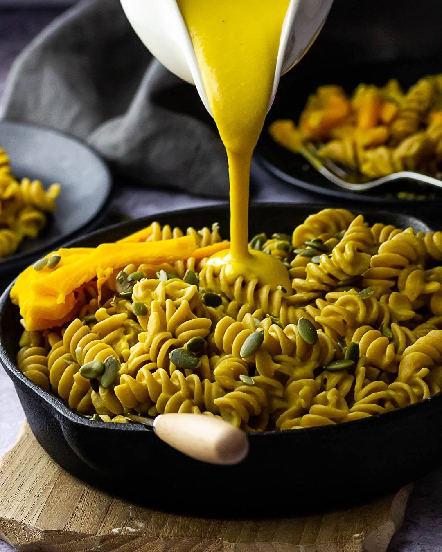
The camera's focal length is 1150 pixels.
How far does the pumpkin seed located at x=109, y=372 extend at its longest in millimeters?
12 millimetres
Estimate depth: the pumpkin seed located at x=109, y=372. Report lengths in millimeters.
416 millimetres
